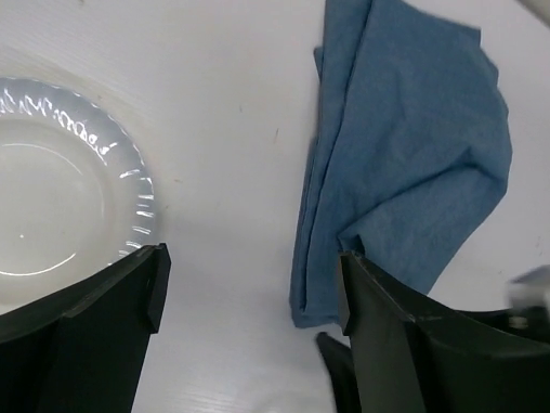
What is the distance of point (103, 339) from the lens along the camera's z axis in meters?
0.099

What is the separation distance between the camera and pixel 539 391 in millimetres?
47

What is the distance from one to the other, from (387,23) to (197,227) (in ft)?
1.030

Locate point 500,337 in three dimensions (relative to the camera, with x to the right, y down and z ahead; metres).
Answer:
(0.040, 0.023, 0.075)

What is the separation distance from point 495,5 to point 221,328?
21.22 inches

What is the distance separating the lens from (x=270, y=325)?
449 millimetres

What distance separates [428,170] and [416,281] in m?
0.123

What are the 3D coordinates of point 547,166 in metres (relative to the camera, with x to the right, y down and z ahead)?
(0.392, -0.058, 0.615)

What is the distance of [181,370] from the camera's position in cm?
41.2

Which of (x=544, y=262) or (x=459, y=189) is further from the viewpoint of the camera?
(x=544, y=262)

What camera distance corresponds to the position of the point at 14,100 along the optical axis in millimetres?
322

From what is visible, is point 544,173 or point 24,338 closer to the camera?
point 24,338

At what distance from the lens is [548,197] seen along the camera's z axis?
61.8 cm

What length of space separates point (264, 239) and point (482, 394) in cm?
39.2

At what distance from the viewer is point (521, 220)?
596 mm

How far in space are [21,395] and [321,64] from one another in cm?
44.0

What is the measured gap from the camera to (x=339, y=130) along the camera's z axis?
0.465 meters

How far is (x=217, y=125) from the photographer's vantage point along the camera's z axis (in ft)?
1.376

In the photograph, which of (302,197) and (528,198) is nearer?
(302,197)

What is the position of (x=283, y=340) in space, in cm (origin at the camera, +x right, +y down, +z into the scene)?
(0.9, 14.4, 45.6)

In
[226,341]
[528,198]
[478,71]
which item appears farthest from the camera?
[528,198]

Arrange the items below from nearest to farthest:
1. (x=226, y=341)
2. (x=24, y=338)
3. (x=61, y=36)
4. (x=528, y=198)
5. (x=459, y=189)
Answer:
(x=24, y=338), (x=61, y=36), (x=226, y=341), (x=459, y=189), (x=528, y=198)

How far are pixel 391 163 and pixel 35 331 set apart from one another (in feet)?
1.428
